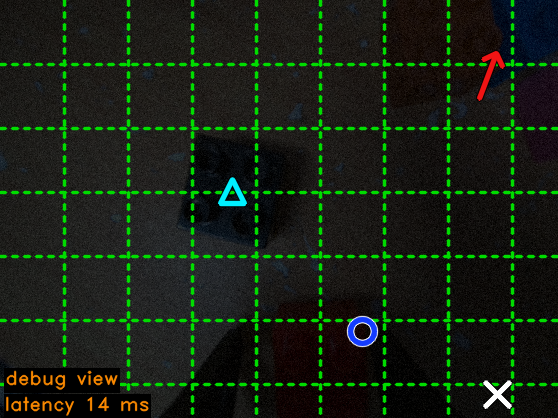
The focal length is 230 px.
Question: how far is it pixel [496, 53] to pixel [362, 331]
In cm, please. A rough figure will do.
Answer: 10 cm

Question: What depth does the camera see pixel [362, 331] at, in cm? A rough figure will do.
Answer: 8 cm

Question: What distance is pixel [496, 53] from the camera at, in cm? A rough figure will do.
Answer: 7 cm

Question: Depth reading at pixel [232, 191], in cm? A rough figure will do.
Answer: 8 cm

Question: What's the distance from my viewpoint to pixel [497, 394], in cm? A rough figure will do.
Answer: 9 cm

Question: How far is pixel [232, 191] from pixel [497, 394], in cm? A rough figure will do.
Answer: 13 cm

